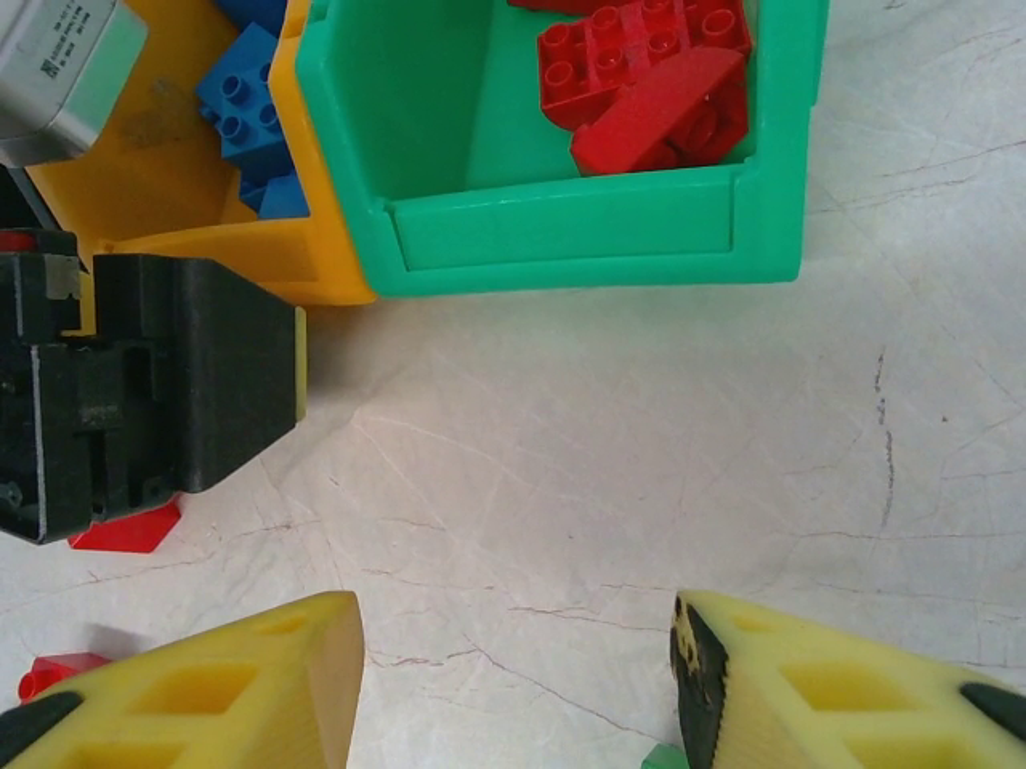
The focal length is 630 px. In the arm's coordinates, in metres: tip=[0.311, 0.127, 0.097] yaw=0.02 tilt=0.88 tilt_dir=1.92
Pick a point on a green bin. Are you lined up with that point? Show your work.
Green bin: at (561, 241)
Spot straight below the gripper: (633, 622)
Error right in the image ≈ -0.003 m
Error up in the image ≈ 0.094 m
Image right, in the arm's axes = (cos(yaw), sin(yaw)) = (cos(0.02), sin(0.02)) = (1.000, 0.020)
Image up, in the arm's axes = (-sin(yaw), cos(yaw)) = (-0.020, 1.000)
Move = error right × image right + error up × image up = -0.003 × (1.000, 0.020) + 0.094 × (-0.020, 1.000) = (-0.005, 0.094) m
Target = tip + move = (0.311, 0.127) + (-0.005, 0.094) = (0.306, 0.221) m
Length of the move = √((-0.005)² + 0.094²) = 0.094 m
Lined up (within 0.02 m)? 0.094 ≥ 0.02, so no
